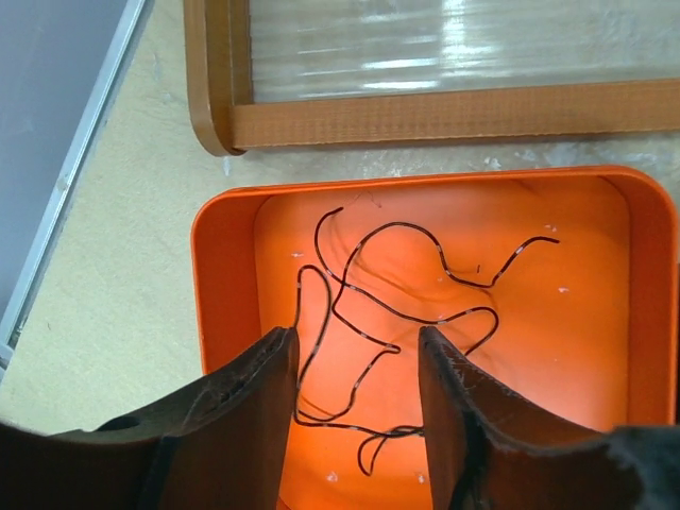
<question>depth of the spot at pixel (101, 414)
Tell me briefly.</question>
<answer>The camera sees the spot at pixel (101, 414) at a depth of 29.7 cm.</answer>
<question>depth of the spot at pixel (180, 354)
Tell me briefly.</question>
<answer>The camera sees the spot at pixel (180, 354) at a depth of 27.4 cm.</answer>
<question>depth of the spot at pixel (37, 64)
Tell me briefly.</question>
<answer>The camera sees the spot at pixel (37, 64) at a depth of 27.2 cm.</answer>
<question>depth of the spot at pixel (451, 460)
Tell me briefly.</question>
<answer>The camera sees the spot at pixel (451, 460) at a depth of 8.2 cm.</answer>
